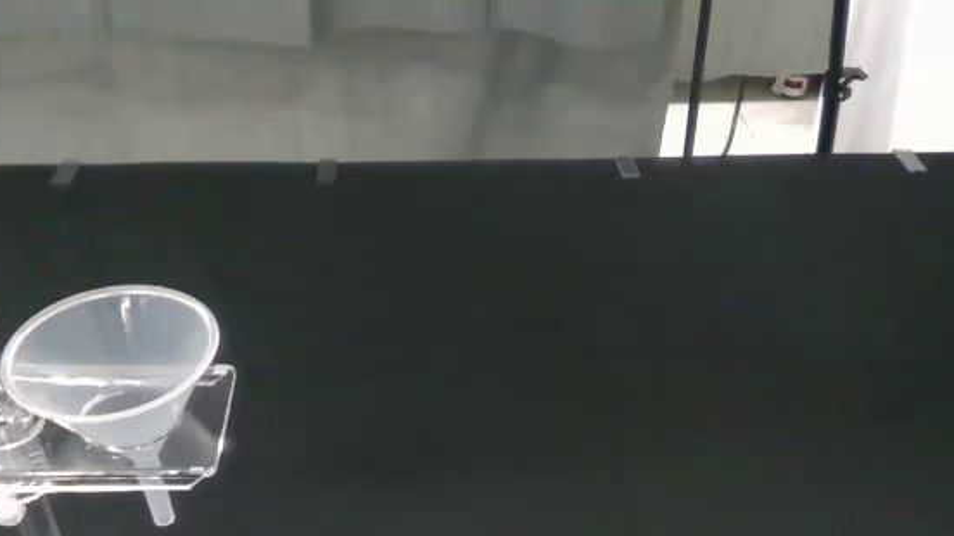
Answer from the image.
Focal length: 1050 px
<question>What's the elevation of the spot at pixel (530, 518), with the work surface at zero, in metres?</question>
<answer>0.000 m</answer>
